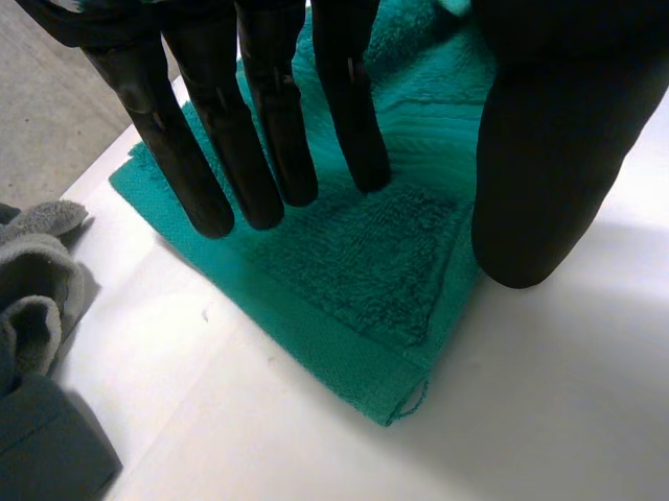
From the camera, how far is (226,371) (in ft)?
0.477

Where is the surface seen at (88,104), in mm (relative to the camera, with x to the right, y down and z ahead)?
(-344, -208, 565)

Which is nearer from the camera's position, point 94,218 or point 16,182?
point 94,218

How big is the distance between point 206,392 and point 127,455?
3.6 centimetres

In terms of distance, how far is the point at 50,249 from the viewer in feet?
0.744

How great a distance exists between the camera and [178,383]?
0.153m

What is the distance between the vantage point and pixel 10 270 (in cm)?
21.4

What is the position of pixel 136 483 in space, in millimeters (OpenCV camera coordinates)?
(-65, 75, 133)

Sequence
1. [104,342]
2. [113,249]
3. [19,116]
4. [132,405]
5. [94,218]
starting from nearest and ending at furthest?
[132,405], [104,342], [113,249], [94,218], [19,116]

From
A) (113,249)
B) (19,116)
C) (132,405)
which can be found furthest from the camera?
(19,116)

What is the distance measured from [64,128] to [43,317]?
448mm

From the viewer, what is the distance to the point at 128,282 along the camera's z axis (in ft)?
0.759

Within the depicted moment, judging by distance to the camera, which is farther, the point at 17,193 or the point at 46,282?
the point at 17,193

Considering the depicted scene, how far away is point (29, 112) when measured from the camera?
526mm

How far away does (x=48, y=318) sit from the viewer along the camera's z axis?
8.44 inches

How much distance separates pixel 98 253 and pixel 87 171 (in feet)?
1.120

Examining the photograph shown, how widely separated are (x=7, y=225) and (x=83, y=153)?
1.120 feet

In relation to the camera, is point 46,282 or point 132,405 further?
point 46,282

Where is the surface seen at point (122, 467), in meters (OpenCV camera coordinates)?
(-0.074, 0.074, 0.140)

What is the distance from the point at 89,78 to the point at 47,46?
5.5 centimetres

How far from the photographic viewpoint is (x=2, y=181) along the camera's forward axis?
52.0 centimetres

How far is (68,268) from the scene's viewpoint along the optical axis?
0.233 m

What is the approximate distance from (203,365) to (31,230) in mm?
217
